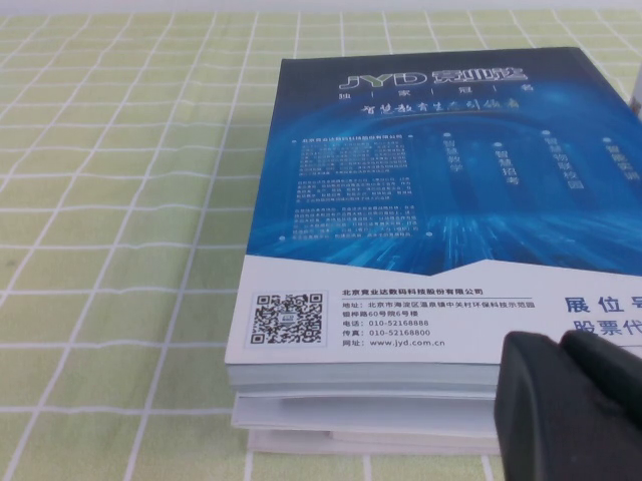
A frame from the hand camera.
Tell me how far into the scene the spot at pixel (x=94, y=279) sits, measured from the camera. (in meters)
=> That's 0.348 meters.
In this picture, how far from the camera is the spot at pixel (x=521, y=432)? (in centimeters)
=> Its depth is about 9.7 centimeters.
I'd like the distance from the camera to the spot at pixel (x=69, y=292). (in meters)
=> The depth is 0.340 meters.
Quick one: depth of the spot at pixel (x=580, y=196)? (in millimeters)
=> 290 millimeters.
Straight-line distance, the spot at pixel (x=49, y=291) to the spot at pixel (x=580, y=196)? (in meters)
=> Looks like 0.283 meters.
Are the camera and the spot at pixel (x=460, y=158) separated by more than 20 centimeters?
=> yes
